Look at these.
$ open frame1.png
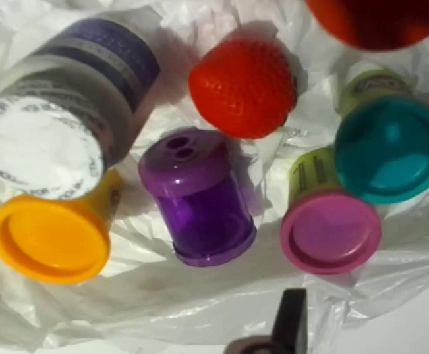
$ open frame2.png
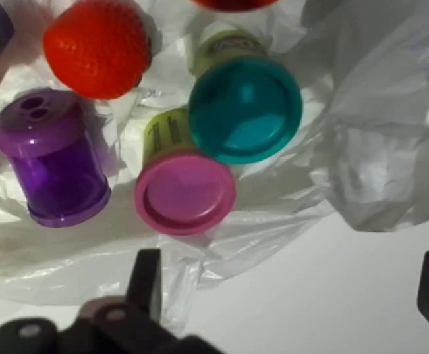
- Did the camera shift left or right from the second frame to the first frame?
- Left
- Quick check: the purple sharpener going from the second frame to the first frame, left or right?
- Right
